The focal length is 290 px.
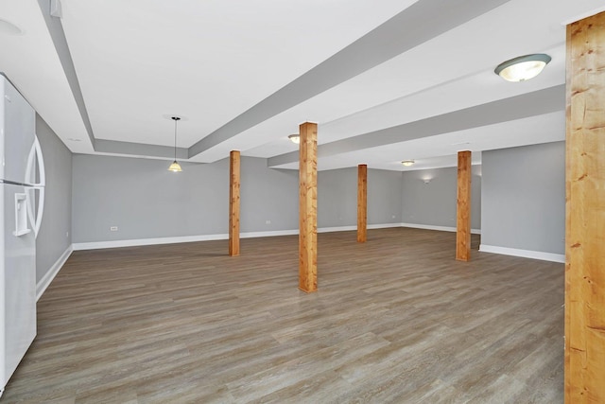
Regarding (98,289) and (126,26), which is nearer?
(126,26)

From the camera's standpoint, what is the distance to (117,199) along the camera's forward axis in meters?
7.59

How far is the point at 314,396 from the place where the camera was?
6.22ft

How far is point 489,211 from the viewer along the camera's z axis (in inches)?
276

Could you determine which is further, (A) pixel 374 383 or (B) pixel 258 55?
(B) pixel 258 55

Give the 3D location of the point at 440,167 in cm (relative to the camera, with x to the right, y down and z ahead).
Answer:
(567, -139, 1184)

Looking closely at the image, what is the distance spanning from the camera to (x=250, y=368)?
2217 mm

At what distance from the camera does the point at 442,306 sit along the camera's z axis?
11.5 feet

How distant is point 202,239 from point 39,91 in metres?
6.33

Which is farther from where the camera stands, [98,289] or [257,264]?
[257,264]

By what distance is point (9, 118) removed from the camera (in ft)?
6.42

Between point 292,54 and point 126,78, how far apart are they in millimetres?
1933

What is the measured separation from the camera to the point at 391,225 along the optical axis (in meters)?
13.0

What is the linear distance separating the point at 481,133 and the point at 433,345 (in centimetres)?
355

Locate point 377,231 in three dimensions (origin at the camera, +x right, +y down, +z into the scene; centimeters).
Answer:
(296, 115, 1137)

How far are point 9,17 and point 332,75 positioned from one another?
2.22 meters

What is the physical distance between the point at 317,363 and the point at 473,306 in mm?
2319

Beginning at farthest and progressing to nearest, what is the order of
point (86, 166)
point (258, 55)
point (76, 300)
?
point (86, 166), point (76, 300), point (258, 55)

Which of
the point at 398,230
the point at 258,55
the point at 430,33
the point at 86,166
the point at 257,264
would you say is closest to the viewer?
the point at 430,33

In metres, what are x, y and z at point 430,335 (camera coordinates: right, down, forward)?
(1.22, 1.27, 2.76)

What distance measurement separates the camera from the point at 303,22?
209cm

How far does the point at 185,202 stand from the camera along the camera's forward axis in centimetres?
851

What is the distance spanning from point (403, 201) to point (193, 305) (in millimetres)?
11616
